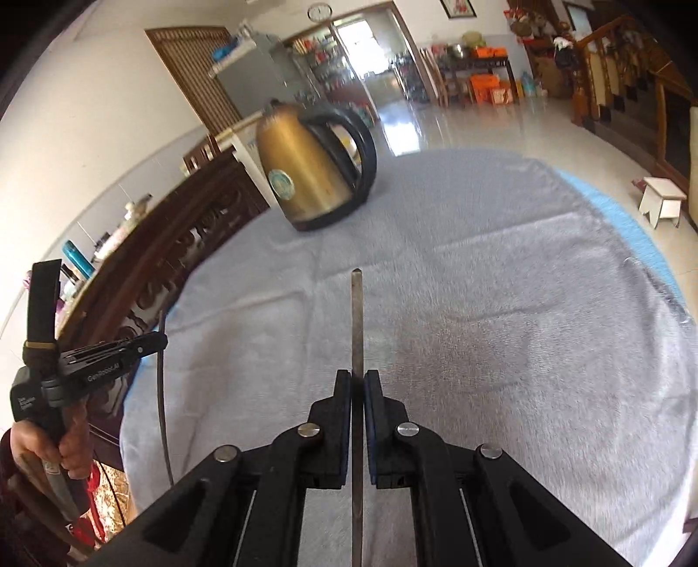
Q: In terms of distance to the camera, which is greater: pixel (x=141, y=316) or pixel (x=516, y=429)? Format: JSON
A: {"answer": "pixel (x=141, y=316)"}
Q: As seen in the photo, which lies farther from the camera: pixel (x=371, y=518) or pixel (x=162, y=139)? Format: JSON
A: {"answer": "pixel (x=162, y=139)"}
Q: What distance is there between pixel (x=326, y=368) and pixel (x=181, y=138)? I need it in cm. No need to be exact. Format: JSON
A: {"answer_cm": 232}
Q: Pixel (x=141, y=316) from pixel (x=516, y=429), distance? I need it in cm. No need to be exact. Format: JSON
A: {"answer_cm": 66}
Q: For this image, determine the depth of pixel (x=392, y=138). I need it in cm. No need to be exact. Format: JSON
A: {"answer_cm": 253}
